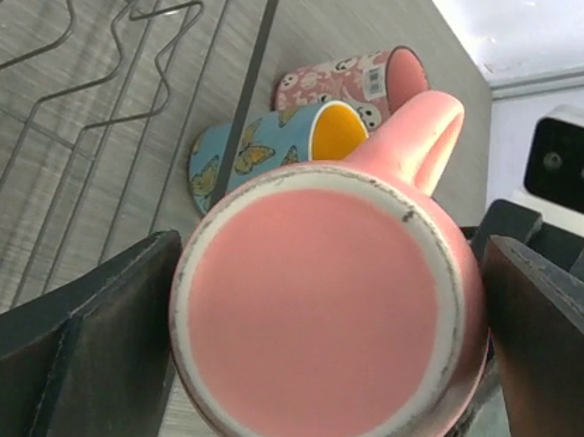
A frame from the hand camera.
the surface at (38, 287) depth from viewpoint: 36 cm
the surface at (580, 295) to the surface at (331, 240) straight line: 5 cm
camera-to-surface at (331, 240) distance: 12 cm
camera depth of the surface at (110, 422): 11 cm
measured depth of the surface at (580, 295): 10 cm
proximity winner the surface at (432, 239) vs the surface at (386, 148): The surface at (432, 239)
depth to the surface at (120, 399): 11 cm
